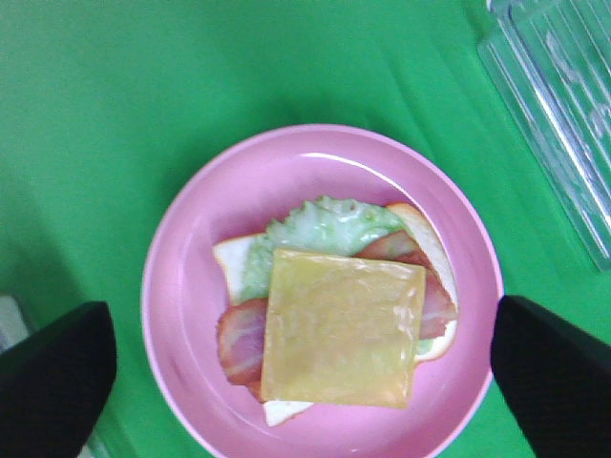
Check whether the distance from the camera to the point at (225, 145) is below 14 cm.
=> no
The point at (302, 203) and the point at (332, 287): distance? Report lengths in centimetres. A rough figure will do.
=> 6 cm
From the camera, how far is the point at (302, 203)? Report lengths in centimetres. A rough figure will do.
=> 29 cm
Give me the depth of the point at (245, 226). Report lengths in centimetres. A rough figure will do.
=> 29 cm
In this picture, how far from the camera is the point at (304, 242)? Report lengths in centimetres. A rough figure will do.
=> 27 cm
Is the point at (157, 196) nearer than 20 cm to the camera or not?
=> no
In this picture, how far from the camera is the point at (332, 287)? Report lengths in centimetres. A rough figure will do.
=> 27 cm
